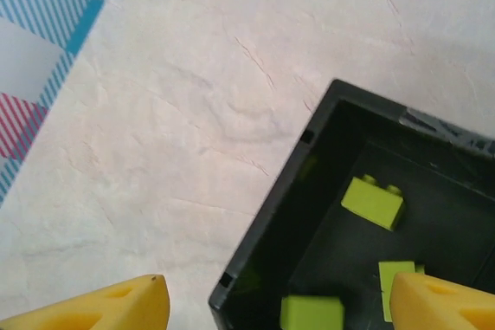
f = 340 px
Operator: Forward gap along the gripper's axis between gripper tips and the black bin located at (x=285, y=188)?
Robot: Looks like 8.8 cm.
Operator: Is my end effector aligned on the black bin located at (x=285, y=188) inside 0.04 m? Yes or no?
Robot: Yes
